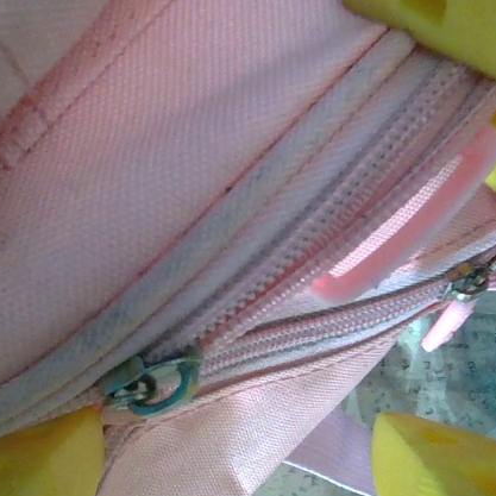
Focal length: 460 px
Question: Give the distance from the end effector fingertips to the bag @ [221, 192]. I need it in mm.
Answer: Estimated at 54 millimeters.

